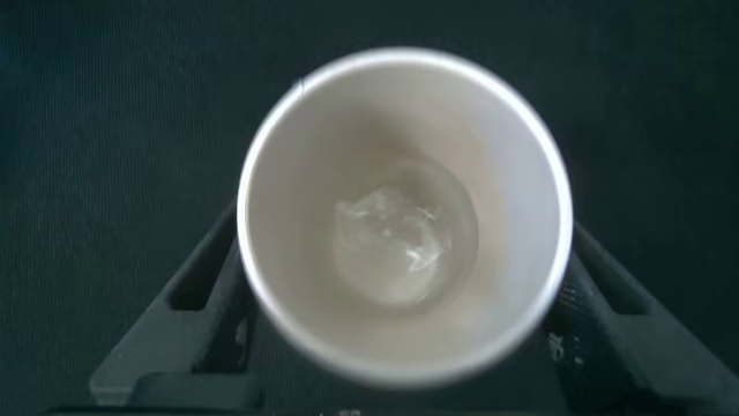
<question>How far is the point at (319, 21) from me, looking through this camera? Give it in mm. Use a full sentence.</question>
<answer>In this image, the depth of the point at (319, 21) is roughly 211 millimetres.</answer>
<question>What is the distance between the camera and the point at (54, 304)? Give it in mm. Use a full sentence.</question>
<answer>The range from the camera to the point at (54, 304) is 186 millimetres.</answer>
<question>Camera distance of the point at (641, 35)? Give it in mm. Tell me briefly.</question>
<answer>The point at (641, 35) is at a depth of 205 millimetres.</answer>
<question>what is distance of the point at (561, 82) to the camera
Give it in mm. Use a full sentence.</question>
<answer>Along the camera's viewing axis, the point at (561, 82) is 201 millimetres out.</answer>
<question>camera to the point at (358, 22) distance pls
Give it in mm. Tell me briefly.</question>
<answer>The camera depth at the point at (358, 22) is 210 millimetres.</answer>
<question>How far does the camera sit from the point at (637, 62)? Give it in mm. Use a full sentence.</question>
<answer>Measured from the camera, the point at (637, 62) is 202 millimetres away.</answer>
<question>Is the point at (640, 272) less than 80 millimetres from the camera?</question>
<answer>No</answer>
<question>Between the point at (54, 304) and the point at (640, 272), how far is it? Give it in mm. Use a full sentence.</question>
<answer>Going straight from the point at (640, 272) to the point at (54, 304) covers 289 millimetres.</answer>
